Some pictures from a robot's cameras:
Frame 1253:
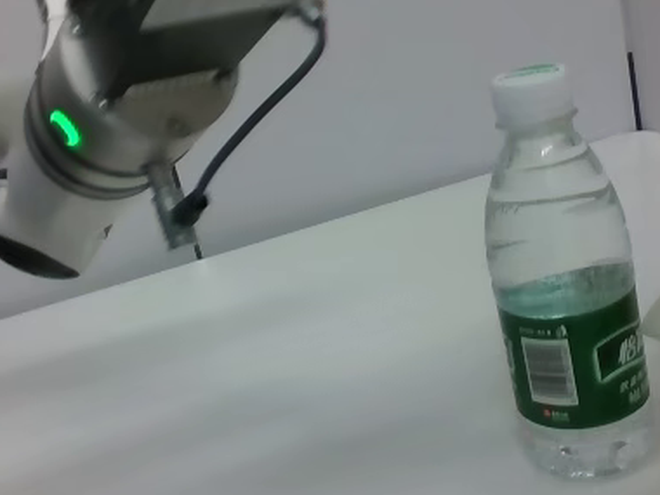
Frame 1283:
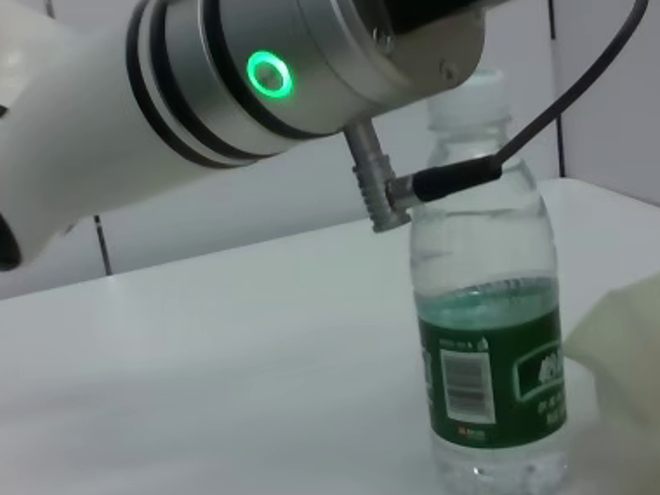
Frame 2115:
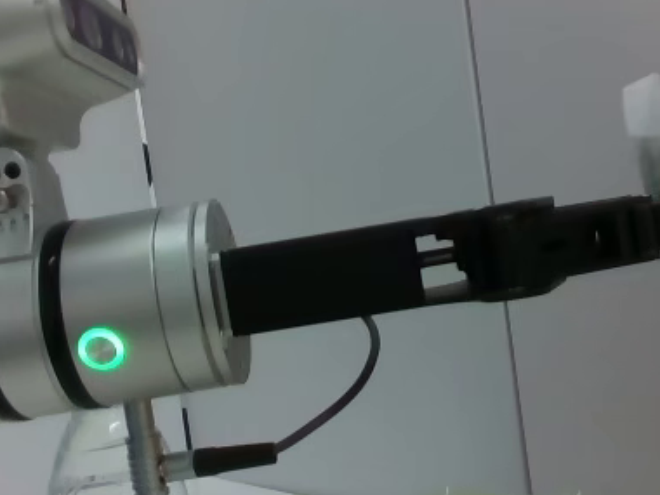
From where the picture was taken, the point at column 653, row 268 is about 56cm away.
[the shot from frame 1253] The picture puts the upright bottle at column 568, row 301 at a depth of 43cm.
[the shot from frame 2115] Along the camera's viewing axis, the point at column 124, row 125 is 95cm out.
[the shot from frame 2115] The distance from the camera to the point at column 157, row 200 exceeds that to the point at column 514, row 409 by 30cm.
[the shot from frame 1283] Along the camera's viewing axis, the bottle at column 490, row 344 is 41cm out.
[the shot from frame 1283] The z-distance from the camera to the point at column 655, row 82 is 77cm.
